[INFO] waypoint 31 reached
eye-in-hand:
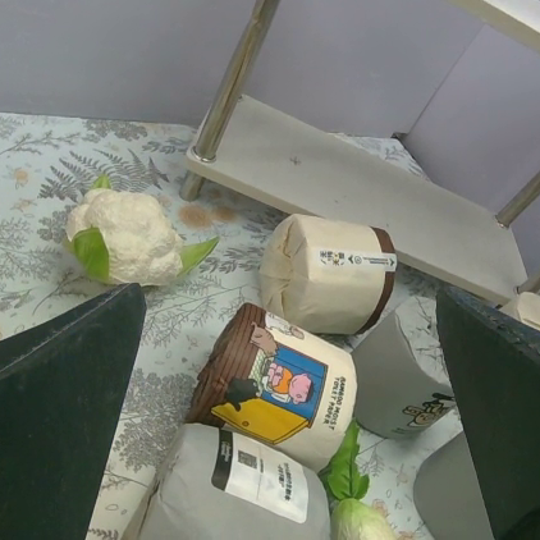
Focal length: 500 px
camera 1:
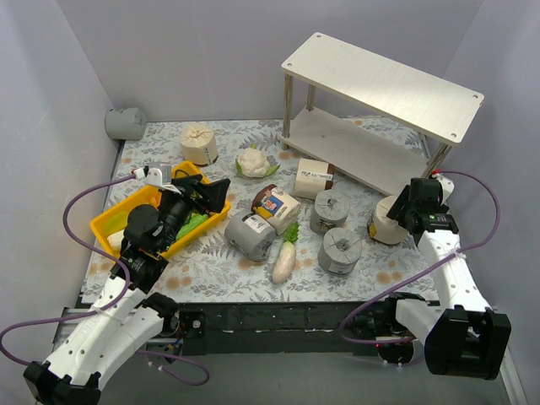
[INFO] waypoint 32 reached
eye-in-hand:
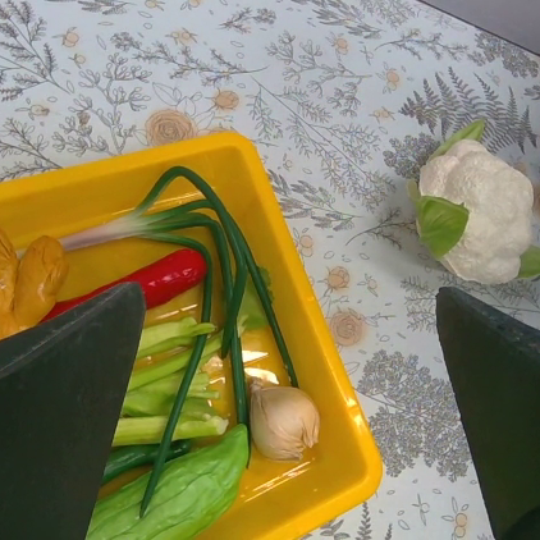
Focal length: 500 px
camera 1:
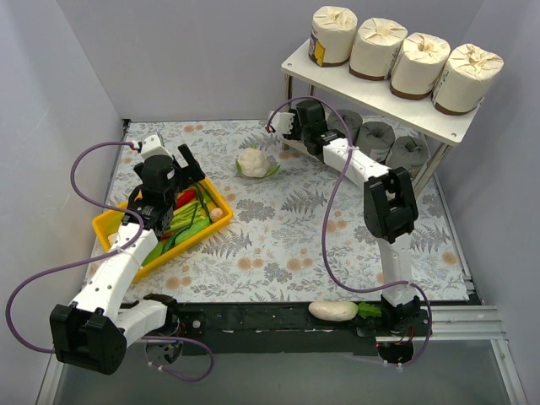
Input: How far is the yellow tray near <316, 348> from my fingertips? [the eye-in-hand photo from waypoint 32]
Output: 18.0 cm
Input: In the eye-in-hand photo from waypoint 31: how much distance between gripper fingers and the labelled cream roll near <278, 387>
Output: 24.2 cm
